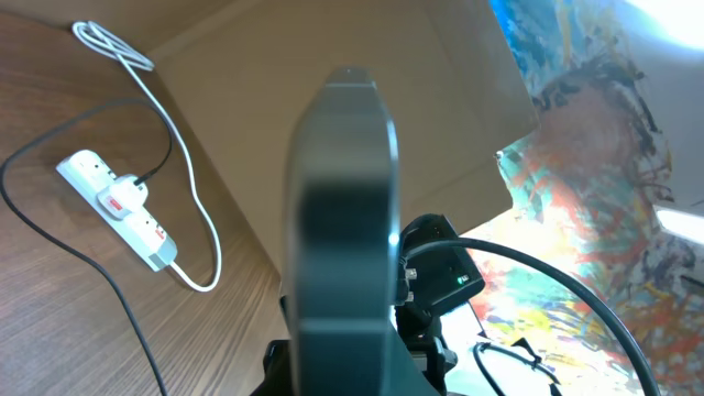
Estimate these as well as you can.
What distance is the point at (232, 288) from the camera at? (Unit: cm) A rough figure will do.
74 cm.
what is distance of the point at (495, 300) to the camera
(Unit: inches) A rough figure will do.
98 in.
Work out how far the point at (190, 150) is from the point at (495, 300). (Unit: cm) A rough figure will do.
231 cm.
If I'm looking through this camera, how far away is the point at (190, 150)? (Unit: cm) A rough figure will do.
85 cm.
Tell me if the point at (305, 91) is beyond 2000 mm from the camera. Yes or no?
No.
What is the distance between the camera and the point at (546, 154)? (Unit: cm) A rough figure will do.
232 cm.
